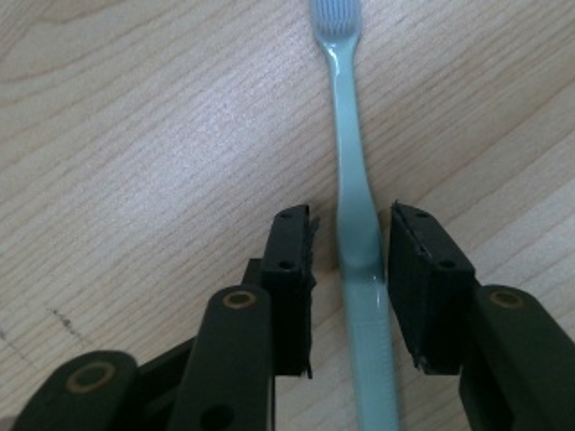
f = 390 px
The distance between the lens and the spot at pixel (529, 239) is 4.2 inches.
Seen from the camera, the spot at pixel (439, 408) lies at a depth of 4.8 inches.
The distance of the spot at pixel (281, 275) from the spot at pixel (478, 356) is about 1.5 inches.
The camera's distance to the spot at pixel (539, 20) comes out to 3.7 inches.
The straight-line distance between the spot at pixel (65, 101) and the spot at pixel (529, 239) is 5.4 inches.
Measured point to point, the spot at pixel (272, 166) and the spot at pixel (439, 408) are 3.7 inches apart.
Seen from the camera, the spot at pixel (65, 101) lies at a depth of 4.5 inches.
